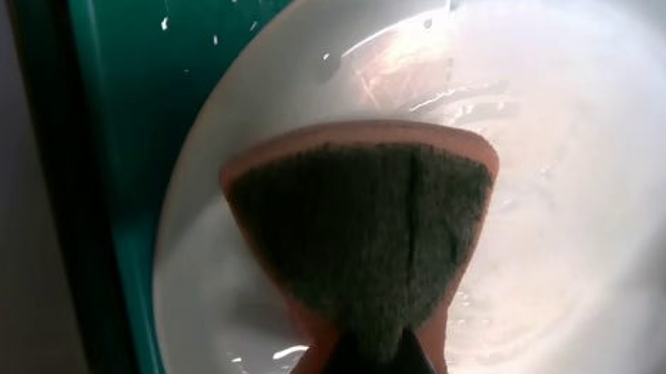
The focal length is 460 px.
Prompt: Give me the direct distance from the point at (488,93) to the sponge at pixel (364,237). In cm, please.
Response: About 6.1 centimeters, straight-line.

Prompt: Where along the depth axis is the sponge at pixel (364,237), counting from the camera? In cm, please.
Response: Looks like 9.2 centimeters.

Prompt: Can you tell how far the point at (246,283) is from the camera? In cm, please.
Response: Approximately 13.5 centimeters.

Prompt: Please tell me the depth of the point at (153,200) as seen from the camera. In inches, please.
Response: It's roughly 5.0 inches from the lens.

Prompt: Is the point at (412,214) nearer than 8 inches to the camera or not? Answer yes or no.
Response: Yes

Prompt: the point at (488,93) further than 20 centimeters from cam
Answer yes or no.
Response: No

